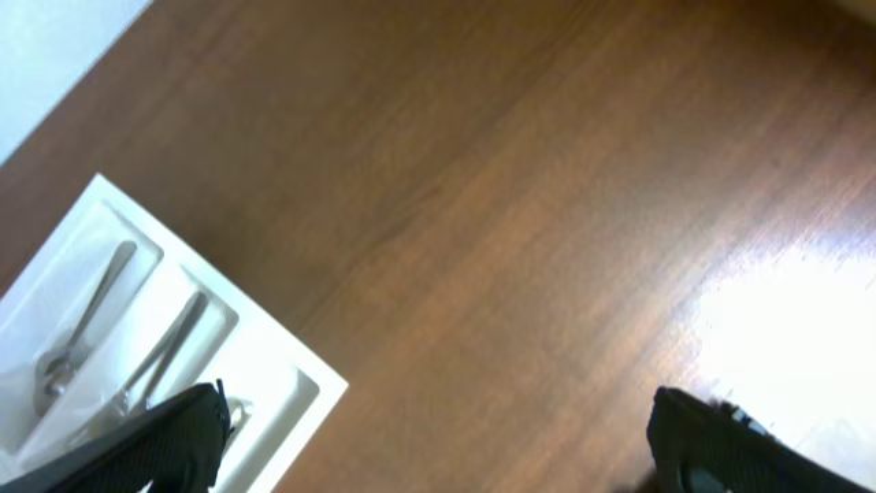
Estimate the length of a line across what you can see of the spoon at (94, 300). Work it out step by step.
Real size ≈ 19.7 cm
Opposite edges: (34, 405), (129, 241)
Size in the image = √((129 - 34)² + (405 - 241)²) = 190 px
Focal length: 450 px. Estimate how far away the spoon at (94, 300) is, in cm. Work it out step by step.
Depth = focal length · real size / size in the image = 450 · 19.7 / 190 = 46.7 cm
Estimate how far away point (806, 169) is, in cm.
39.9
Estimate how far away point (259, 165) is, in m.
0.474
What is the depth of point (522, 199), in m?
0.430
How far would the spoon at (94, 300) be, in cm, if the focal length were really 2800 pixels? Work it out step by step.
Depth = focal length · real size / size in the image = 2800 · 19.7 / 190 = 290.3 cm
